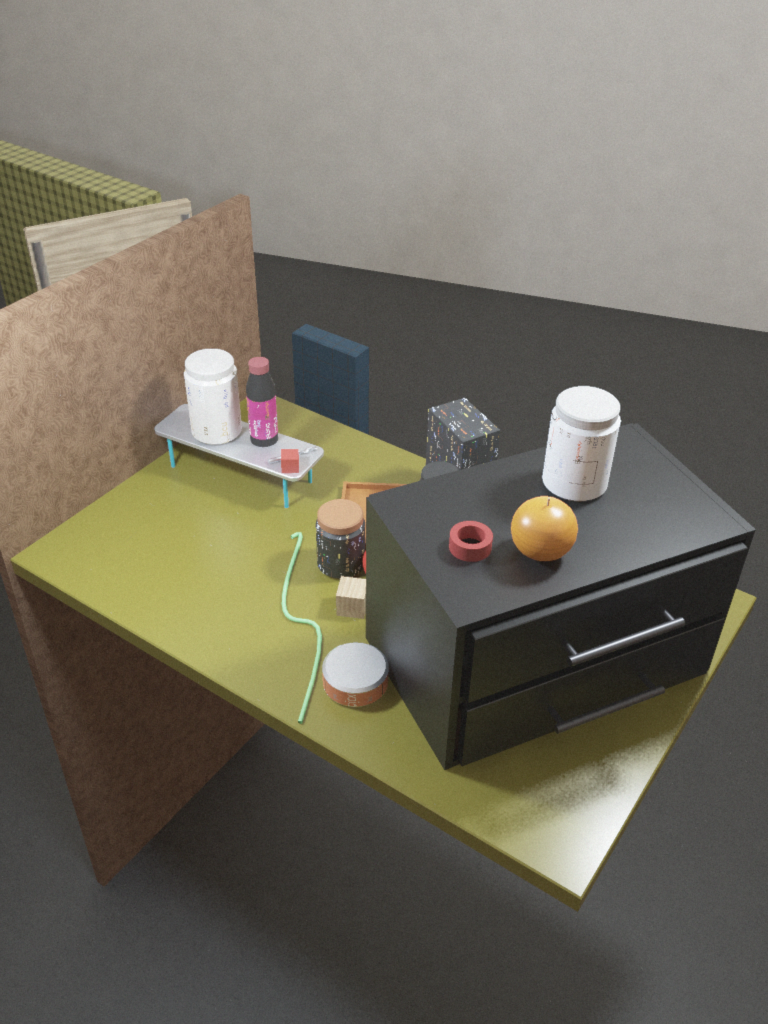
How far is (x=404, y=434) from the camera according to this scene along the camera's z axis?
10.758ft

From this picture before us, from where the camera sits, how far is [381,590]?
125.4 cm

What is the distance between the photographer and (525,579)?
1.109 metres

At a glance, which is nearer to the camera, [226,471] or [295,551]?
[295,551]

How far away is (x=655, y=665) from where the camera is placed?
1.248 metres

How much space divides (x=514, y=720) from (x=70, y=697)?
87.8 cm

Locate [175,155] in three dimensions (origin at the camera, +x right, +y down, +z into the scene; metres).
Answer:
(-0.851, -1.455, 4.117)

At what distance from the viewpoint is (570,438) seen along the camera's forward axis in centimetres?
115.7

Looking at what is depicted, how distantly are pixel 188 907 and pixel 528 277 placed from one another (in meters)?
2.781

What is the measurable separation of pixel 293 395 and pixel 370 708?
89.73 inches

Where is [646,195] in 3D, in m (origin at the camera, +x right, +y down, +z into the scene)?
(0.950, -1.145, 3.649)

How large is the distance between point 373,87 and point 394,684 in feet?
9.807

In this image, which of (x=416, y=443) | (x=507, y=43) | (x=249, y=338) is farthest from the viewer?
(x=507, y=43)

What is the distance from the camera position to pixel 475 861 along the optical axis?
82.90 inches

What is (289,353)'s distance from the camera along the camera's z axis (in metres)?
3.656

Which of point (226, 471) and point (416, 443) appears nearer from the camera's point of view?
point (226, 471)

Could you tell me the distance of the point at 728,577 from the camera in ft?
3.923
